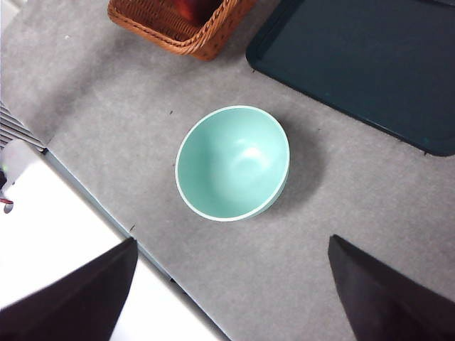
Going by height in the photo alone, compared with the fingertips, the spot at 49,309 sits lower.
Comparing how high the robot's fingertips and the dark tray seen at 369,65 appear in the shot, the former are lower.
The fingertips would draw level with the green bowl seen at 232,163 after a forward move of 24.1 centimeters.
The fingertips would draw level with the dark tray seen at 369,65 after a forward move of 26.4 centimeters.
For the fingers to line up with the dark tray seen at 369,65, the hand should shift 14.8 centimeters to the right.
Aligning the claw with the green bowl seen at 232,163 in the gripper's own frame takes 0.2 centimeters to the left and 5.4 centimeters down.
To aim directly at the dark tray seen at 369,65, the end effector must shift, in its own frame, up.
